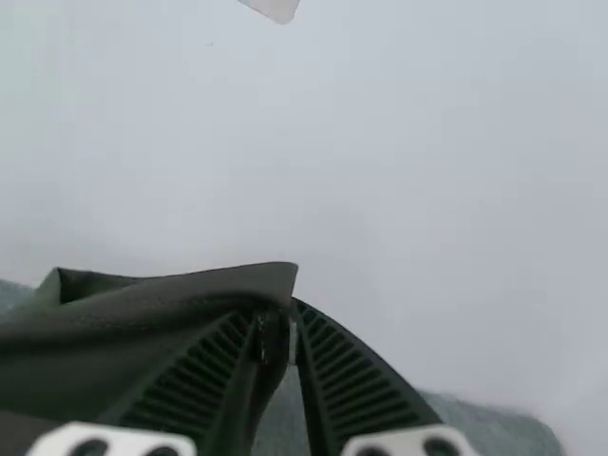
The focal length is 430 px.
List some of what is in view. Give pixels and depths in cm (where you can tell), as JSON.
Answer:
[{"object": "pale wall", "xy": [380, 142], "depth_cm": 37.8}, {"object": "olive shirt", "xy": [143, 324]}]

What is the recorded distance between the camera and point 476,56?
339 mm

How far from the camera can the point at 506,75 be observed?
13.66 inches

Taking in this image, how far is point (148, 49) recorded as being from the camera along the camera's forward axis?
33.4 centimetres

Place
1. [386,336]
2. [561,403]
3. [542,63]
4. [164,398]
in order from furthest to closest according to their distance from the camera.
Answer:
[561,403], [386,336], [542,63], [164,398]

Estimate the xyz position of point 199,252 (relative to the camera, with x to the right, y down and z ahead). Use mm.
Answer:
(-117, 25, 442)

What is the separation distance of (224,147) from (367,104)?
13.0 cm

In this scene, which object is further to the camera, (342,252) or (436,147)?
(342,252)

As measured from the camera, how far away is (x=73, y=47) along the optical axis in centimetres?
33.1

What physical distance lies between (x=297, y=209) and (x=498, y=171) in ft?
0.620

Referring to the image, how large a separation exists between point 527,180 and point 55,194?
1.438 feet

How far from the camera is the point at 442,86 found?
35.2 cm

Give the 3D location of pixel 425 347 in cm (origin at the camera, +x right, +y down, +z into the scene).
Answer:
(13.5, 14.4, 52.0)

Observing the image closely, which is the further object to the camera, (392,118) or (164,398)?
(392,118)

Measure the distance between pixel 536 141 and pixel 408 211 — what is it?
125 millimetres

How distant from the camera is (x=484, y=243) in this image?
0.437 meters

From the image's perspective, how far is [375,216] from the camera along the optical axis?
1.373 feet

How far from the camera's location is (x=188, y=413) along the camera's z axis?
3.26 inches
